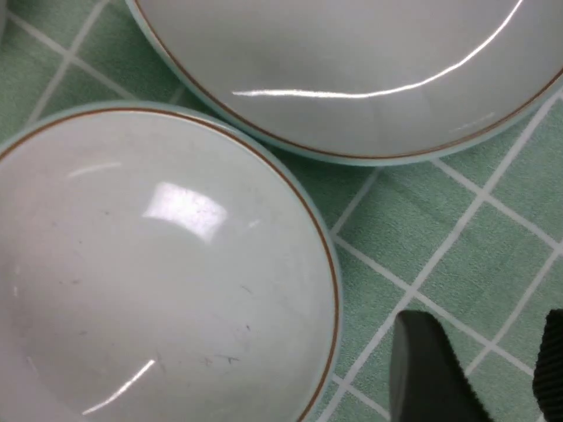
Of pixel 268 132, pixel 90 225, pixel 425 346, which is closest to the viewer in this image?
pixel 425 346

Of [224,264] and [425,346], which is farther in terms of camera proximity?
[224,264]

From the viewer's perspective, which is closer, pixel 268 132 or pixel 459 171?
pixel 268 132

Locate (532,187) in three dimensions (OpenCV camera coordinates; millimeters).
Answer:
(97, -9, 205)

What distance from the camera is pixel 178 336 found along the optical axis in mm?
208

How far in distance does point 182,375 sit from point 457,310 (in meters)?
0.11

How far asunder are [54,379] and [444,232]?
163 millimetres

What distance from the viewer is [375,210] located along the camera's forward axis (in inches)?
8.04

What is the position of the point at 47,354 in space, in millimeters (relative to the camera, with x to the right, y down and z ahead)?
(-91, 56, 206)

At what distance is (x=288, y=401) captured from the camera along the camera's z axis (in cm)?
21.2

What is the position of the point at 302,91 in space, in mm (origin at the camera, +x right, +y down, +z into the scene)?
(7, -41, 182)

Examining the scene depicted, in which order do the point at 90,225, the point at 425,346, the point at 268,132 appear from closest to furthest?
the point at 425,346
the point at 268,132
the point at 90,225

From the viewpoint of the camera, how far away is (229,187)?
19.9 cm

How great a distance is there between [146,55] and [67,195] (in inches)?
2.34

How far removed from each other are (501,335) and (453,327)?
0.02 meters

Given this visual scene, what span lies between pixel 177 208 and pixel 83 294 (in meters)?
0.05

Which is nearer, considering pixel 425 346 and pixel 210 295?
pixel 425 346

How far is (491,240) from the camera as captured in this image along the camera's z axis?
0.680 feet

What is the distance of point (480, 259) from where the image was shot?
0.682ft

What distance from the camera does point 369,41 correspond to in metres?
0.18

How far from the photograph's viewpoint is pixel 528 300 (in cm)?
21.1

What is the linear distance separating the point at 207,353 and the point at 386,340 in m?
0.07

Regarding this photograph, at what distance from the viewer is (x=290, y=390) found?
21.1cm
